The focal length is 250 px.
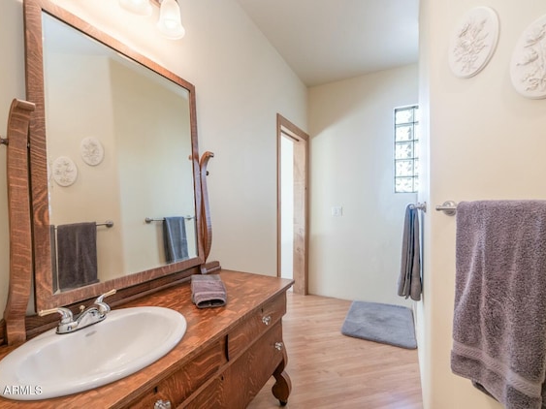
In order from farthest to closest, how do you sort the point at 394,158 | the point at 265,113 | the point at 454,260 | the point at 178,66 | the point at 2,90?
the point at 394,158 > the point at 265,113 > the point at 178,66 > the point at 454,260 > the point at 2,90

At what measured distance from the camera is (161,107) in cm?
128

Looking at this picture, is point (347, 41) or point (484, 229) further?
point (347, 41)

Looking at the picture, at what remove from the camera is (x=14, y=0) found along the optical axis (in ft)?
2.64

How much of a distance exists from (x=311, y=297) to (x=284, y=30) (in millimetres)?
2929

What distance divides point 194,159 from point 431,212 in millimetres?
1250

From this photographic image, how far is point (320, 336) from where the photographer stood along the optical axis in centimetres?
223

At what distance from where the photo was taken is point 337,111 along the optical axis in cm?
306

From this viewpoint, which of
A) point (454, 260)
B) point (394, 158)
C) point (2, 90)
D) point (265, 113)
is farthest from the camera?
point (394, 158)

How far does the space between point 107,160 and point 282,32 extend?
1.89 meters

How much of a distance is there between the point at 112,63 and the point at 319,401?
6.86 feet

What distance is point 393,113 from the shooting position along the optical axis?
2734mm

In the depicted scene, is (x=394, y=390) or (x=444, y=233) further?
(x=394, y=390)

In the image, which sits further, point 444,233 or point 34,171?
point 444,233

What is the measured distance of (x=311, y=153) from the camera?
3.25 metres

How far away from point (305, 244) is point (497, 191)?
2.45m

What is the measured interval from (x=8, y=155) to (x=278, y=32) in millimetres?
2131

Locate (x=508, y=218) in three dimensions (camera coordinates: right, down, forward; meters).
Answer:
(0.76, 0.04, 0.76)

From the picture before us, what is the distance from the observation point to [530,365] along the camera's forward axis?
686 mm

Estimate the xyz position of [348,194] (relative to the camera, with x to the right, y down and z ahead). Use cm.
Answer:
(94, -13, 300)

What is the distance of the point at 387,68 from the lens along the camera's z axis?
2725 millimetres

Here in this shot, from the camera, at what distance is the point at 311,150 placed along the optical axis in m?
3.25

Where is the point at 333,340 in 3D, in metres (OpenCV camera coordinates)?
(0.54, 1.21, 2.16)
